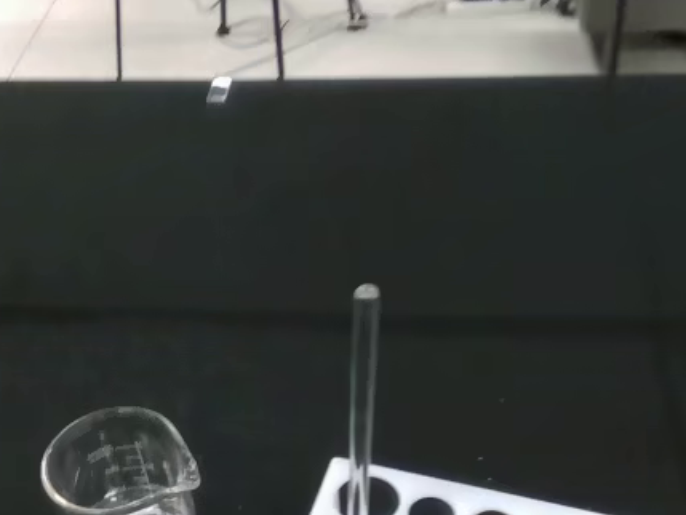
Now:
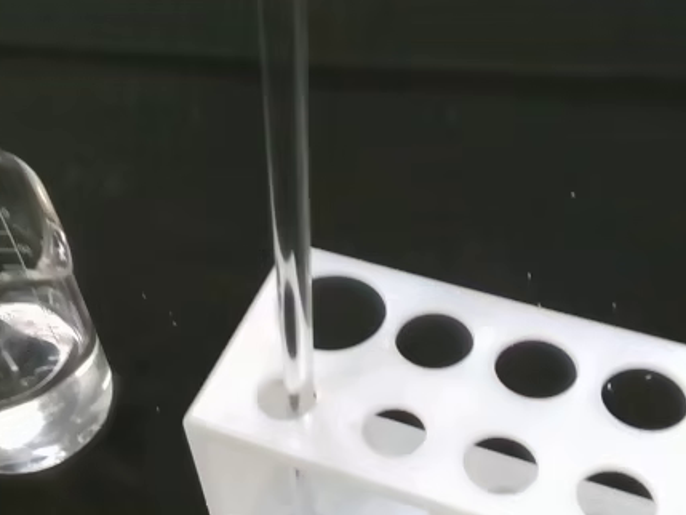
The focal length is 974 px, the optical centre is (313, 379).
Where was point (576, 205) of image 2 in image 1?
[509, 406]
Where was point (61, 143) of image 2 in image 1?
[141, 379]
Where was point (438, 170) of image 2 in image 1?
[412, 385]
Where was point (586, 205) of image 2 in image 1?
[516, 405]
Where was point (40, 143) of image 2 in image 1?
[125, 380]
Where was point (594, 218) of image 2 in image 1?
[522, 414]
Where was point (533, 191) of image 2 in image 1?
[479, 397]
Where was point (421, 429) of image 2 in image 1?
out of view
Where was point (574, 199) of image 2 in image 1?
[508, 401]
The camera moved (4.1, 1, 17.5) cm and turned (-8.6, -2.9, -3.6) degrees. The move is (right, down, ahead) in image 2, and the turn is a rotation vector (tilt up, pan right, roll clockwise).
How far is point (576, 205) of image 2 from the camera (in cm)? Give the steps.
Match in image 1: (509, 406)
Lens distortion: small
Without the rotation = (509, 406) rotated by (8.6, 2.9, 3.6) degrees = (565, 273)
Disparity in y = 273 - 205 = 68 px
Pixels from centre = 273 - 379 = -106 px
Depth = (focal length × move down - pixels from centre × move ahead) / disparity = (974 × 1 - (-106) × 17.5) / 68 = (974 - (-1855)) / 68 = 2829 / 68 = 41.6 cm
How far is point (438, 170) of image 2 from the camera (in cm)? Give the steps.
Match in image 1: (412, 385)
Lens distortion: small
Without the rotation = (412, 385) rotated by (8.6, 2.9, 3.6) degrees = (467, 245)
Disparity in y = 245 - 170 = 75 px
Pixels from centre = 245 - 379 = -134 px
Depth = (focal length × move down - pixels from centre × move ahead) / disparity = (974 × 1 - (-134) × 17.5) / 75 = (974 - (-2345)) / 75 = 3319 / 75 = 44.3 cm
